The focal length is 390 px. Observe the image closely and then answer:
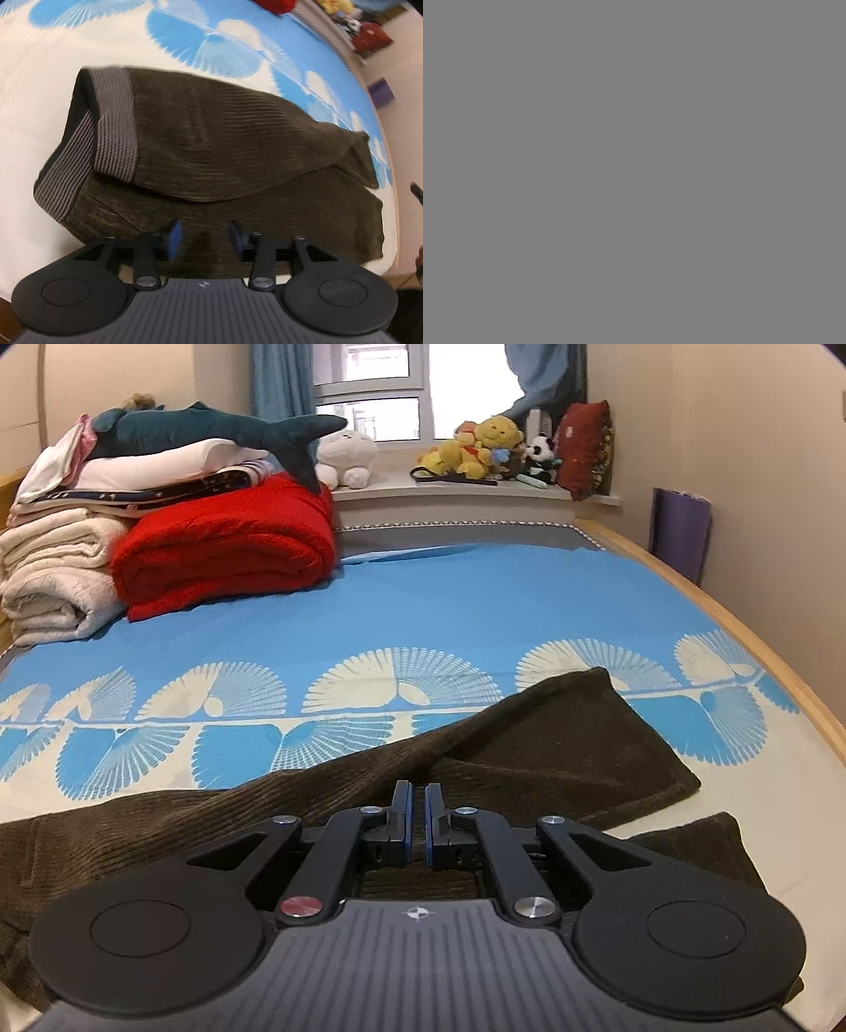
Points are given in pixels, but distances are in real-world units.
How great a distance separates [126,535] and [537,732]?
1.071 m

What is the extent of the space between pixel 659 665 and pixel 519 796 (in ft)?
1.190

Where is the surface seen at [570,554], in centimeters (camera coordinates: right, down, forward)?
(40.2, -40.4, 96.9)

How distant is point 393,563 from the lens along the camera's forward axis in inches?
37.33

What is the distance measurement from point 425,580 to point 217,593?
1.620 feet

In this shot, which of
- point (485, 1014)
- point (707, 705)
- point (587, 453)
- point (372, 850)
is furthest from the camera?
point (587, 453)

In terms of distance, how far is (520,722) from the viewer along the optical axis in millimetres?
464

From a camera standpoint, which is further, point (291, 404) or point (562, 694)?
point (291, 404)

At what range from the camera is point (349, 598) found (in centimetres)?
79.8

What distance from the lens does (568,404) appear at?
1241mm

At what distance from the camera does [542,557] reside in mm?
943

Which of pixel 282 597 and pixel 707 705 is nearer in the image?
pixel 707 705

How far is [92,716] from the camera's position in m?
0.518

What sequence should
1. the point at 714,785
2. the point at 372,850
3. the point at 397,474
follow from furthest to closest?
1. the point at 397,474
2. the point at 714,785
3. the point at 372,850

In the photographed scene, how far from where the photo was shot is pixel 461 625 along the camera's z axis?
0.679m

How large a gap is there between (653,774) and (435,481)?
1255mm

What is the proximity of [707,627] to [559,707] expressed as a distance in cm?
43.3

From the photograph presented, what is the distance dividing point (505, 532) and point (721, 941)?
123.9 cm

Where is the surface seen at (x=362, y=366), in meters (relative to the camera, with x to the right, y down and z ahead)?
(-0.318, -1.740, 1.472)

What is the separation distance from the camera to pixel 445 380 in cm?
151.9

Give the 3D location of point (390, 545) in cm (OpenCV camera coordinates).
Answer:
(-9.3, -43.7, 103.9)

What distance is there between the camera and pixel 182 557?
72.3 centimetres

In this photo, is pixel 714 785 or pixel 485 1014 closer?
pixel 485 1014
